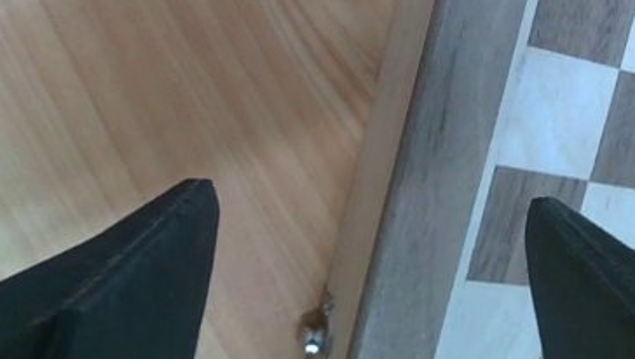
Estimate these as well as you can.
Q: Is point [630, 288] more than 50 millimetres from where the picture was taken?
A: yes
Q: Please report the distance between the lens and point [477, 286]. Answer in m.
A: I'd say 0.195 metres.
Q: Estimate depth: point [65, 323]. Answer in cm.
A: Somewhere near 8.3 centimetres.
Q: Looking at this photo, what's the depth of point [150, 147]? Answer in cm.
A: Its depth is about 18.3 centimetres.
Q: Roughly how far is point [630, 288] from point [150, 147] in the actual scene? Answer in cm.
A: roughly 12.2 centimetres
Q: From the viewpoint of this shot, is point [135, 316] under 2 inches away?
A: no
